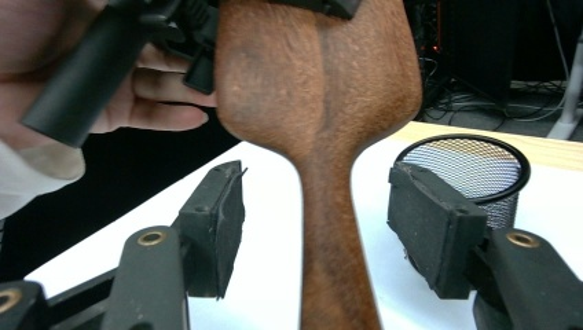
Would you say point [442, 249] sits under 0.09 m away from the camera? Answer: yes
Which of these two is further from the camera: point [466, 118], point [444, 190]? Answer: point [466, 118]
From the camera, how far is point [536, 101], in meters? Answer: 1.599 m
